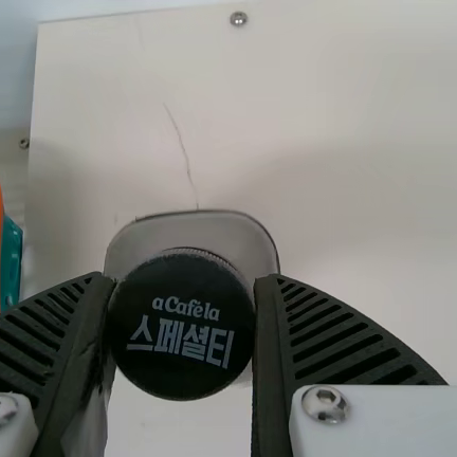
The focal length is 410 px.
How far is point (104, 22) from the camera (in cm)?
34.0
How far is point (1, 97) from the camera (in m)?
0.425
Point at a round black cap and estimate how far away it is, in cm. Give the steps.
Pixel: (181, 317)
Edges: (116, 361), (247, 291)
Apparent size = √((247 - 116)² + (361 - 291)²) = 149 px
Physical size ≈ 3.8 cm
Depth = focal length × physical size / apparent size = 410 × 3.8 / 149 = 10.5 cm
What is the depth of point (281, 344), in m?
0.091
